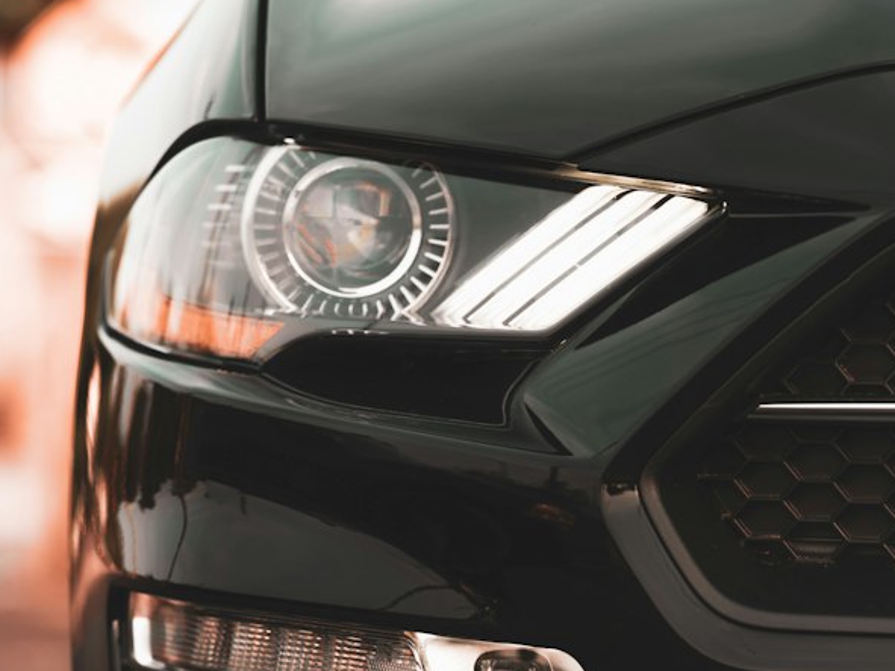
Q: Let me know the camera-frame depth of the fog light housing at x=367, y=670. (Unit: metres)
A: around 2.18 m
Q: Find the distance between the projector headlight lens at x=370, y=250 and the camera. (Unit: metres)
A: around 2.23 m
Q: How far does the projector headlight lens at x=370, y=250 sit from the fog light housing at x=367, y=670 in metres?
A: around 0.30 m
